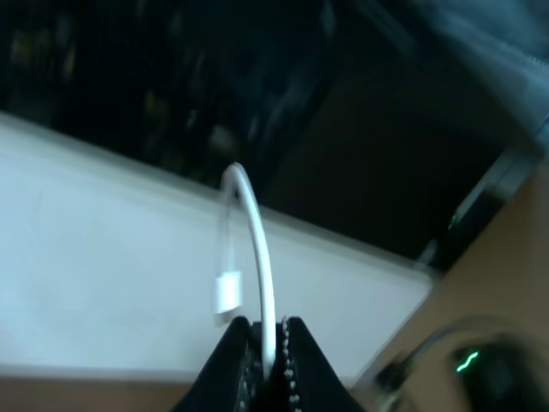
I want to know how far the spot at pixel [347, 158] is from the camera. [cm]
74.1 centimeters

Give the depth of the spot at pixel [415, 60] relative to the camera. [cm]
69.6 centimeters

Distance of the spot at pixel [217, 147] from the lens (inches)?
24.1 inches

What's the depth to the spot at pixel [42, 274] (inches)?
20.5 inches

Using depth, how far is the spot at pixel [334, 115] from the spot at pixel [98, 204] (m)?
0.424 meters

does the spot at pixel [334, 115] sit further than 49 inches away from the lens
no

